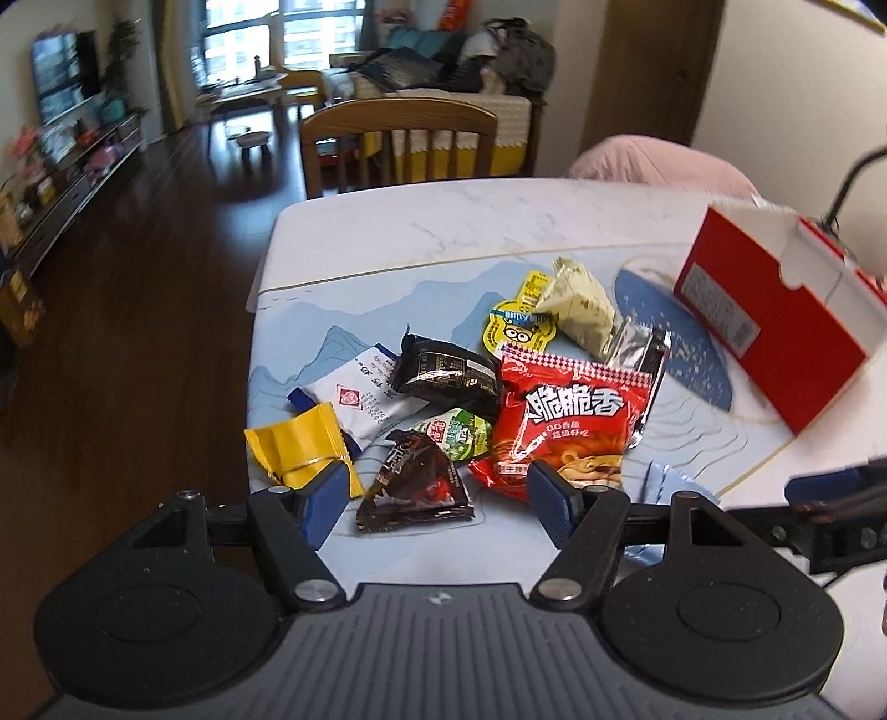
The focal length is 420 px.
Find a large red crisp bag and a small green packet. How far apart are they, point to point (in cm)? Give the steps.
Large red crisp bag: pixel (568, 414), depth ≈ 23.7 cm
Small green packet: pixel (460, 433), depth ≈ 23.9 cm
Offset in the image plane ≈ 6.5 cm
Depth offset = 23.9 − 23.7 = 0.2 cm
Total distance = √(offset in the image plane² + depth offset²) = √(6.5² + 0.2²) = 6.5 cm
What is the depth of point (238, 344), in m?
1.30
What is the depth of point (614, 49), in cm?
163.9
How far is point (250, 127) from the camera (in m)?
3.00
